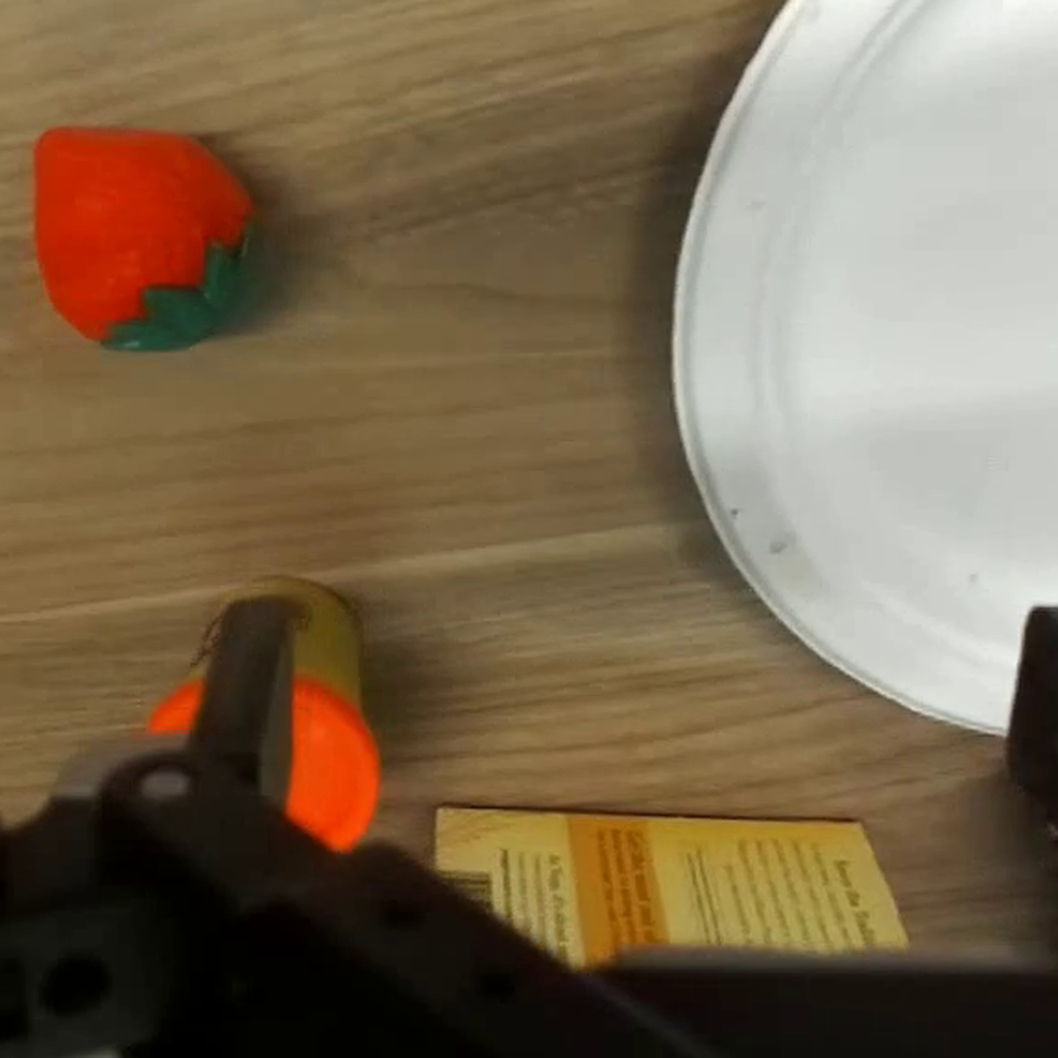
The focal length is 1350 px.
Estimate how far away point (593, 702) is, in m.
0.339
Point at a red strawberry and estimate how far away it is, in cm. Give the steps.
Position in the image: (146, 209)
Edges: (144, 132), (144, 349)
Apparent span = 349 - 132 = 217 px
Physical span: about 4.1 cm
Distance = focal length * physical span / apparent span = 1350 * 4.1 / 217 = 25.5 cm
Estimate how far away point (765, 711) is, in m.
0.338
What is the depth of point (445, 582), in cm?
32.5
